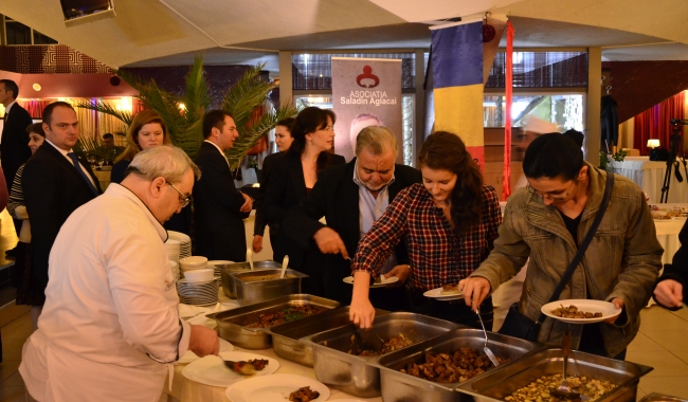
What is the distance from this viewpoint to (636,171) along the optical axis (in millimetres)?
9492

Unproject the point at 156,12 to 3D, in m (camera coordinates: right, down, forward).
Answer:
(-2.15, -2.16, 7.63)

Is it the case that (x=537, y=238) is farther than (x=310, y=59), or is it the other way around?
(x=310, y=59)

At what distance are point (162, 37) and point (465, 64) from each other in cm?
381

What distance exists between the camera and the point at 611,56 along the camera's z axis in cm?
933

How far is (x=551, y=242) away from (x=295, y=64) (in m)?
6.96

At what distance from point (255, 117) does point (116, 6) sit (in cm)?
205

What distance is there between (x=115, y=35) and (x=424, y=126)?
3.93 metres

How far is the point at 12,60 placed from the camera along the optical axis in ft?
41.7

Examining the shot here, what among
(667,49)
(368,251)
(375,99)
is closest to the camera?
(368,251)

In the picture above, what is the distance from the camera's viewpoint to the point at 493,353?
1.88 m

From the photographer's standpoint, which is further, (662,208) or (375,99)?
(375,99)

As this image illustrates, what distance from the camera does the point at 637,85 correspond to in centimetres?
1143

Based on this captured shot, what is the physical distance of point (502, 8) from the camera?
6234mm

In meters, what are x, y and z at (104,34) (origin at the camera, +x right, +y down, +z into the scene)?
(-2.86, -1.99, 7.98)

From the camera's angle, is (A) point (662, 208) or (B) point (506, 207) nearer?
(B) point (506, 207)

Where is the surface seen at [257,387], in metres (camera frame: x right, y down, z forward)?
(-0.24, 0.52, 1.85)

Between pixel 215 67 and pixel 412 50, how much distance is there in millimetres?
3117

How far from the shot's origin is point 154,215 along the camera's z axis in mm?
1893

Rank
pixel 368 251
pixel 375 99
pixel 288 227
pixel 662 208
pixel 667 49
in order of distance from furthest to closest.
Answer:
pixel 667 49 > pixel 375 99 > pixel 662 208 > pixel 288 227 > pixel 368 251

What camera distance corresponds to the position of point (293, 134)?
370 centimetres

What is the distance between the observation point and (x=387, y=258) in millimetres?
2527

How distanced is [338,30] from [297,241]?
4.90 meters
